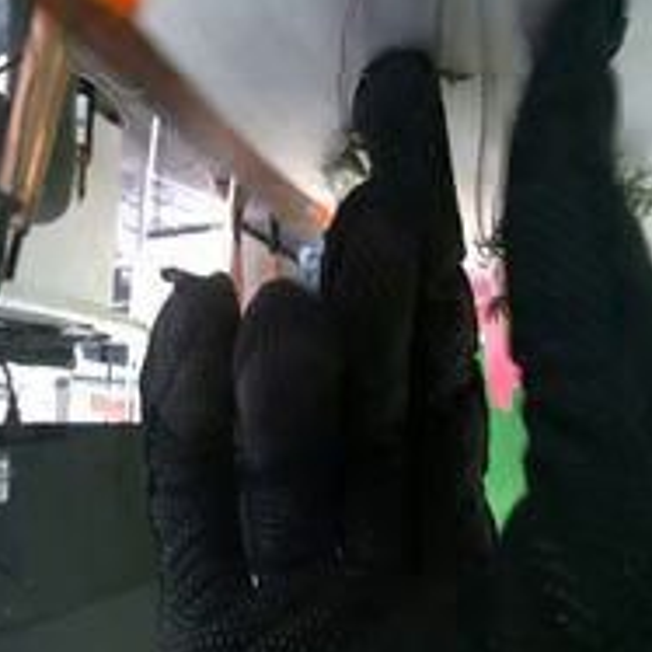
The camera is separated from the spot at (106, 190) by 1.930 m.
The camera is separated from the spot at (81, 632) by 0.581 m.
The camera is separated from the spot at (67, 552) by 0.577 m.
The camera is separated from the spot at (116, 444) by 0.641 m.
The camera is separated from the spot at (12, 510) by 0.537 m.
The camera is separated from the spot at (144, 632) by 0.656 m.
